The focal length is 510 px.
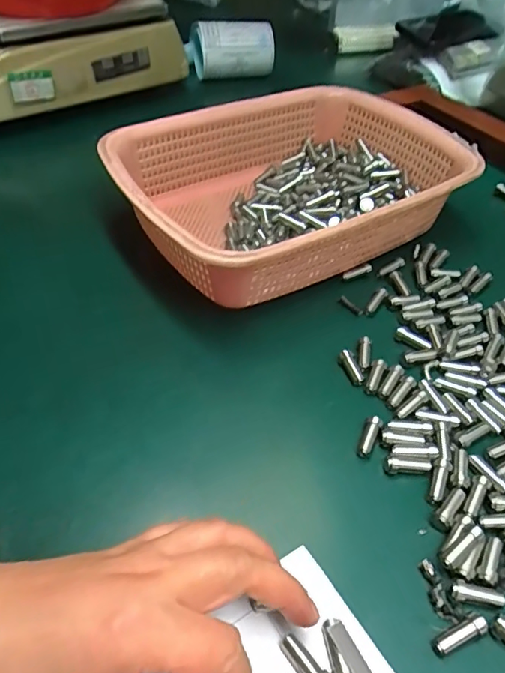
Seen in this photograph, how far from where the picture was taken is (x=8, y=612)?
0.195m

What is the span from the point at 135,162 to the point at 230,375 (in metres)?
0.226

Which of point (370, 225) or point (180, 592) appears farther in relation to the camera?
point (370, 225)

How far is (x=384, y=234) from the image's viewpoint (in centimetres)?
42.3

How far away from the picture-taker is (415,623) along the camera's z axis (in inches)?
10.07

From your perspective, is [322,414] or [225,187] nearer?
[322,414]

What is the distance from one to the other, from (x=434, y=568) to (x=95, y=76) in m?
0.649

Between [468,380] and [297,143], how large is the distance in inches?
13.16

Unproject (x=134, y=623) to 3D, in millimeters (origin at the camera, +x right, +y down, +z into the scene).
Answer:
(-44, 106, 190)

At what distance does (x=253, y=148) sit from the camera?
1.755 ft

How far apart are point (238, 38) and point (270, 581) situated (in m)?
0.725

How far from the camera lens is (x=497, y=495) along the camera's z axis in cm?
29.6

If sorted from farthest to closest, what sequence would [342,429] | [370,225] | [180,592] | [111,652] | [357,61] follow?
[357,61]
[370,225]
[342,429]
[180,592]
[111,652]

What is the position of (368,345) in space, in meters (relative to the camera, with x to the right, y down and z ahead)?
(0.085, 0.006, 0.377)

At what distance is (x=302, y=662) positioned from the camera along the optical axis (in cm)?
23.7

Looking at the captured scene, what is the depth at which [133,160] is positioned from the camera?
459 mm

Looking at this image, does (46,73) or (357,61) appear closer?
(46,73)

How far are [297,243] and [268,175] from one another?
8.25 inches

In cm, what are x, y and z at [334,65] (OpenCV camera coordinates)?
(13.4, -44.1, 83.2)

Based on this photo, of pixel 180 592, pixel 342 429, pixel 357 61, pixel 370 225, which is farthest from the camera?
pixel 357 61

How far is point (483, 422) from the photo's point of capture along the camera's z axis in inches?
13.05

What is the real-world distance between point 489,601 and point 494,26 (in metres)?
0.795

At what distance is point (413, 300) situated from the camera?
1.355 feet
